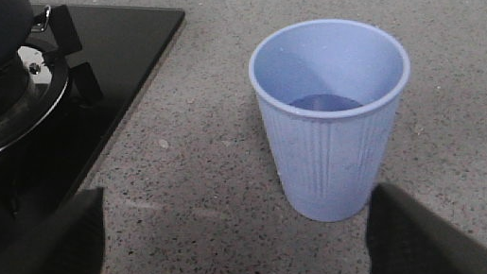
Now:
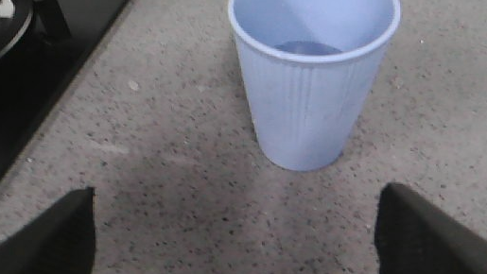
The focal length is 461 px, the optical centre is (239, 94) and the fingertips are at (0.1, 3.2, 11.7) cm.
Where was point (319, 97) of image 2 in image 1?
[339, 150]
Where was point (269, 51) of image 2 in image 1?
[288, 109]
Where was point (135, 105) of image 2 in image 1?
[166, 162]
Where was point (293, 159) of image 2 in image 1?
[320, 210]
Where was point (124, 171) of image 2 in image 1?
[158, 228]
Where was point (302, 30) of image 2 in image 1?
[320, 84]
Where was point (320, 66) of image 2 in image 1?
[336, 121]
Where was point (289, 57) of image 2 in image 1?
[307, 113]
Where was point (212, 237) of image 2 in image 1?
out of view
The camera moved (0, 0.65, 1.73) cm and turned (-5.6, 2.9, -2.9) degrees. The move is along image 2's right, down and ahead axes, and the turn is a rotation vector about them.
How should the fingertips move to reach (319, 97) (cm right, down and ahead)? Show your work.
Match in image 1: (339, 150)
Lens distortion: small
Without the rotation = (339, 150) rotated by (5.6, -2.9, 2.9) degrees = (312, 109)
Shift in y = 109 - 97 = 12 px
Pixels from centre = 109 - 94 = 15 px
Depth = (focal length · move down - pixels from centre · move ahead) / shift = (461 · 0.65 - 15 · 1.73) / 12 = (299.65 - 25.95) / 12 = 273.7 / 12 = 22.8 cm
Right of the camera = (x - centre x) · depth / focal length = (319 - 239) · 22.8 / 461 = 4.0 cm
Down from the camera = (y - centre y) · depth / focal length = (97 - 94) · 22.8 / 461 = 0.1 cm
From the fingertips = (right, down, depth) - fingertips = (4.0, 0.1, 22.8) - (0.1, 3.2, 11.7) = (3.9, -3.1, 11.1) cm
Between the fingers? no
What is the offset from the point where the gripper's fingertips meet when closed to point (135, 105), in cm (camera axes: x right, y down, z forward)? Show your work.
Match in image 1: (166, 162)
Lens distortion: small
Without the rotation = (166, 162) rotated by (5.6, -2.9, 2.9) degrees = (140, 113)
Shift in y = 113 - 105 = 8 px, too small to triangulate
Depth by eye ≈ 33.0 cm
Right of the camera = (x - centre x) · depth / focal length = (135 - 239) · 33.0 / 461 = -7.4 cm
Down from the camera = (y - centre y) · depth / focal length = (105 - 94) · 33.0 / 461 = 0.8 cm
From the fingertips = (right, down, depth) - fingertips = (-7.4, 0.8, 33.0) - (0.1, 3.2, 11.7) = (-7.5, -2.4, 21.3) cm
Between the fingers? no
